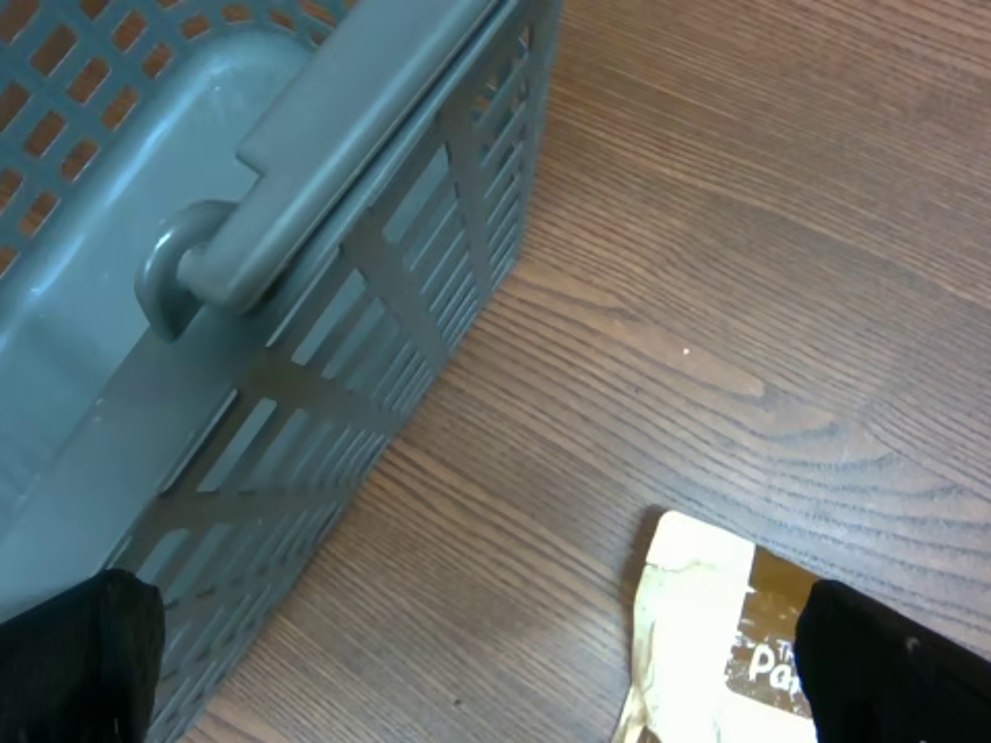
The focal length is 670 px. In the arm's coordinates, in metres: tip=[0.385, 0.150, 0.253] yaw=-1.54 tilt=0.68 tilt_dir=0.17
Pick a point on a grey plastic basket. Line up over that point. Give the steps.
Grey plastic basket: at (40, 147)
Spot straight below the gripper: (523, 546)
Error right in the image ≈ -0.248 m
Error up in the image ≈ 0.202 m
Image right, in the arm's axes = (cos(yaw), sin(yaw)) = (cos(-1.54), sin(-1.54)) = (0.031, -1.000)
Image up, in the arm's axes = (-sin(yaw), cos(yaw)) = (1.000, 0.031)
Move = error right × image right + error up × image up = -0.248 × (0.031, -1.000) + 0.202 × (1.000, 0.031) = (0.194, 0.254) m
Target = tip + move = (0.385, 0.150) + (0.194, 0.254) = (0.579, 0.404) m
Distance to move = √(0.194² + 0.254²) = 0.320 m
Lined up before the move (within 0.02 m)? 0.320 ≥ 0.02, so no
